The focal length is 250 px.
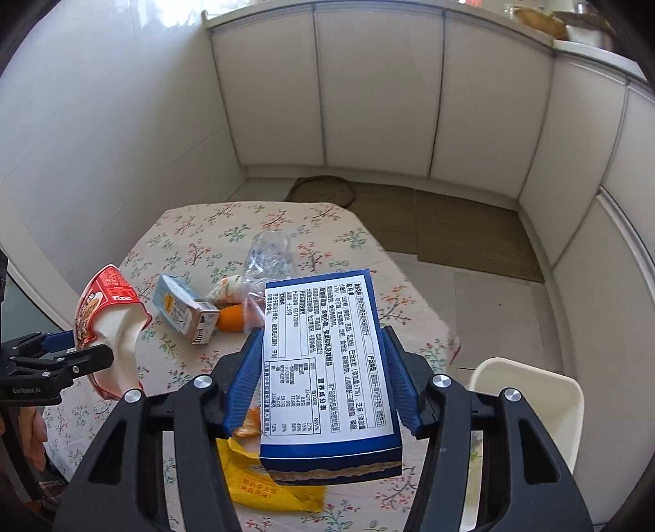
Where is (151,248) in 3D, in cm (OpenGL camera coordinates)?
(-35.2, 4.6, -43.2)

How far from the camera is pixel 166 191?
0.665 metres

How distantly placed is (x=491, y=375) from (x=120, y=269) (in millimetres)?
679

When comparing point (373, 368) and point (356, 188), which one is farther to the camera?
point (356, 188)

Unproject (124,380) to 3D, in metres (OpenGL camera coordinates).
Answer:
(-0.156, -0.087, -0.139)

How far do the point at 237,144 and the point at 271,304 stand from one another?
1049mm

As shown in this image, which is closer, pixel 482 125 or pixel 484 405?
pixel 484 405

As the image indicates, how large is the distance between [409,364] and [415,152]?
2.942 feet

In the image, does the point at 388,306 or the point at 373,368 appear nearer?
the point at 373,368

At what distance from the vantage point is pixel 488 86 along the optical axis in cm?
51.1

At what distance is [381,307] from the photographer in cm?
32.6

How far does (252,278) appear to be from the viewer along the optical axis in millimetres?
311

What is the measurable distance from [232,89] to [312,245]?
81.3 centimetres

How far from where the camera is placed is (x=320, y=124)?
0.806 meters

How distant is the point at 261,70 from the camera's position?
2.188 ft

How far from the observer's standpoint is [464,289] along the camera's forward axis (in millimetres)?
629

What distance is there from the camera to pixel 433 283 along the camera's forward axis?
655mm

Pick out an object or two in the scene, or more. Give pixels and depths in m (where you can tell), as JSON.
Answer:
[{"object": "yellow wrapper", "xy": [262, 487]}, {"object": "brown mat", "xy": [446, 229], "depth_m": 0.786}, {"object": "clear plastic bag", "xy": [270, 254]}, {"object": "white plastic bin", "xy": [554, 411]}, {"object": "small drink carton", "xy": [184, 311], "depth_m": 0.284}]
